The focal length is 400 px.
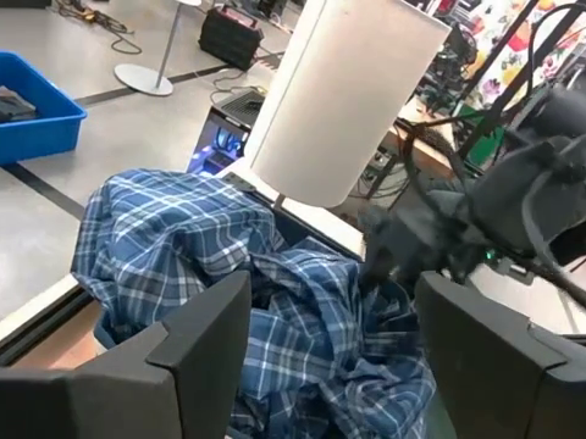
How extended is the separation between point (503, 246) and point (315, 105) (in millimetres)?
256

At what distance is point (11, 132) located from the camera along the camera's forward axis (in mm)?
1827

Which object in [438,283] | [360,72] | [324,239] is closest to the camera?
[438,283]

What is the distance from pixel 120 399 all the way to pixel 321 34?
438 mm

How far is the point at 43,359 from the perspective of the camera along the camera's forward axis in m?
0.391

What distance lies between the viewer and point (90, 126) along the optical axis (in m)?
2.357

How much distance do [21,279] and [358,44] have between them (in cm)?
154.2

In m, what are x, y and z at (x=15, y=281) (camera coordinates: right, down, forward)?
(-1.006, 0.224, 1.441)

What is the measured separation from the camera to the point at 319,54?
1.403 ft

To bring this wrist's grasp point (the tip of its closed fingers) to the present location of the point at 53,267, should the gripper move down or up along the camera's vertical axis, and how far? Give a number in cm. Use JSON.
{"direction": "down", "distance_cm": 16.8}

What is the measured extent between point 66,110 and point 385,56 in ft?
7.208

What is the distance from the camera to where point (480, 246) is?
0.310m

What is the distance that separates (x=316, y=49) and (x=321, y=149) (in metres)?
0.111

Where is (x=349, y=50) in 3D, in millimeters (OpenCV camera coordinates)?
(61, -179, 419)

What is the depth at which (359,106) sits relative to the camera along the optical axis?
0.451m

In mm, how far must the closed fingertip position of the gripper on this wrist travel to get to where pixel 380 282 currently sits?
288

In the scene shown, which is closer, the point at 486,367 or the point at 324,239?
the point at 486,367

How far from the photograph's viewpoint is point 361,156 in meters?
0.501

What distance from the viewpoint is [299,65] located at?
0.445 m

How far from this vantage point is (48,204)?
5.831 feet

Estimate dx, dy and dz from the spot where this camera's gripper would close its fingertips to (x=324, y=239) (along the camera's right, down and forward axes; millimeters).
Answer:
(46, 18, 632)

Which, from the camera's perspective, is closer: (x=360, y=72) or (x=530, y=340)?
(x=530, y=340)

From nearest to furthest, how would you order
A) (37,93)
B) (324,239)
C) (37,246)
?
1. (324,239)
2. (37,246)
3. (37,93)

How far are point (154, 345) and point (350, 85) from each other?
41.7 cm

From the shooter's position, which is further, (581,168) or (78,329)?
(78,329)

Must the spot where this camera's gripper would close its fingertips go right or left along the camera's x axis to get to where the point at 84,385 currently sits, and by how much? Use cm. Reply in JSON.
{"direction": "left", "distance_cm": 3.3}

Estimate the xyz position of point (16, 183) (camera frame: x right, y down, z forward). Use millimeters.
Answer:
(-1242, -162, 1792)
